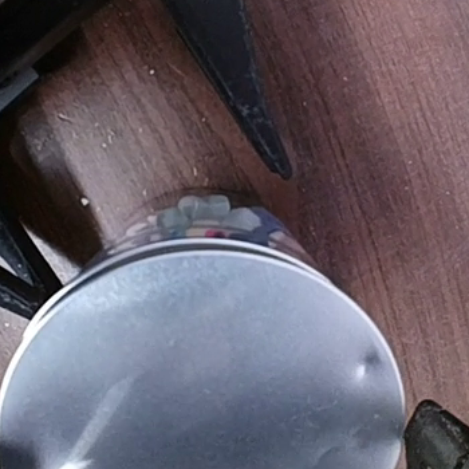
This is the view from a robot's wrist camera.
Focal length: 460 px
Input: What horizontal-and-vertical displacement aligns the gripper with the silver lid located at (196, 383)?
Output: 0.3 centimetres left and 2.4 centimetres up.
